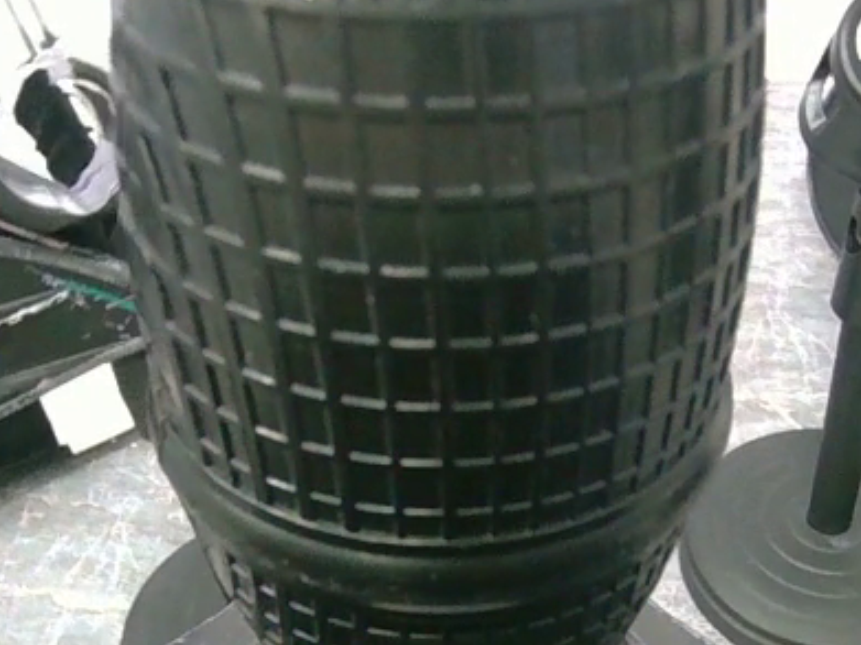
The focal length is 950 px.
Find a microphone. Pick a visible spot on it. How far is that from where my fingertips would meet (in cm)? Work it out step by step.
Where the fingertips would meet: pixel (445, 553), depth ≈ 15.0 cm
Microphone: pixel (443, 100), depth ≈ 5.1 cm
Forward = object depth − fingertip depth = 5.1 − 15.0 = -9.9 cm
Right of the fingertips ≈ 0.1 cm
Down from the fingertips ≈ -3.5 cm
Straight-line distance = √(forward² + right² + down²) = √((-9.9)² + 0.1² + (-3.5)²) = 10.5 cm
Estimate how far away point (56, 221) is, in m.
0.25
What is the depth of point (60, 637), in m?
0.41
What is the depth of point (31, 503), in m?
0.47
